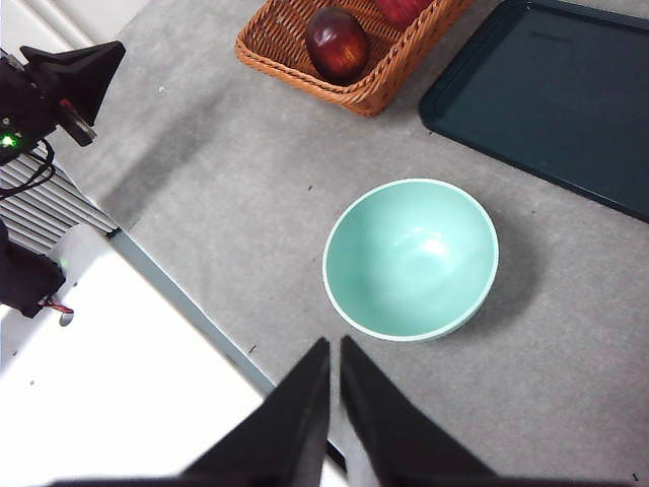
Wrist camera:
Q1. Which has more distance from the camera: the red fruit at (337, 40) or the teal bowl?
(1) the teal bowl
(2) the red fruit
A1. (2) the red fruit

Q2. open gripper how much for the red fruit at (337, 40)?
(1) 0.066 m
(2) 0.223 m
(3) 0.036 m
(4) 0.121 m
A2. (1) 0.066 m

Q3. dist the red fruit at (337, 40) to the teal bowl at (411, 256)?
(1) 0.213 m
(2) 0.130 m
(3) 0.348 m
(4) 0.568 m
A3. (1) 0.213 m

